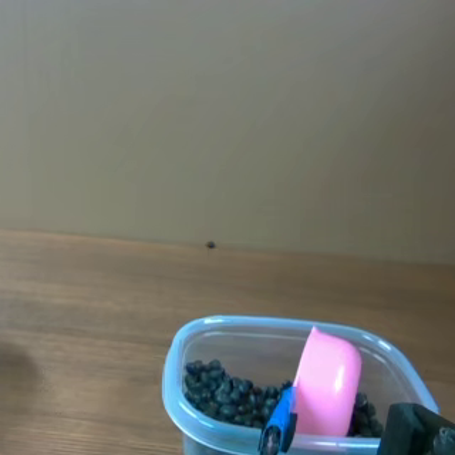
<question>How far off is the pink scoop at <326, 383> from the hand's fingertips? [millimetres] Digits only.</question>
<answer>207</answer>
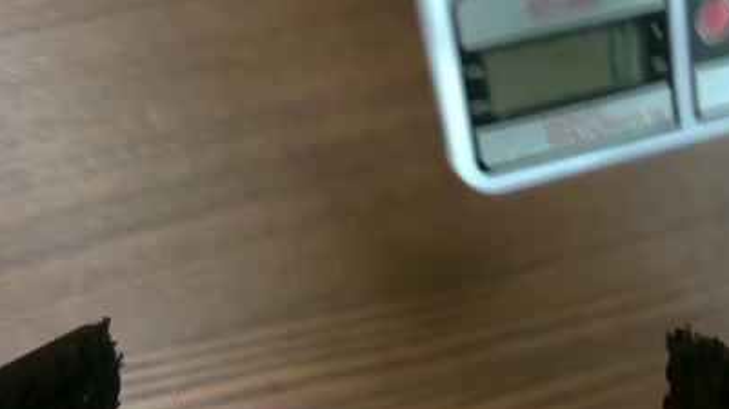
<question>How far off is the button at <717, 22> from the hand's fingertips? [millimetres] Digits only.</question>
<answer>150</answer>
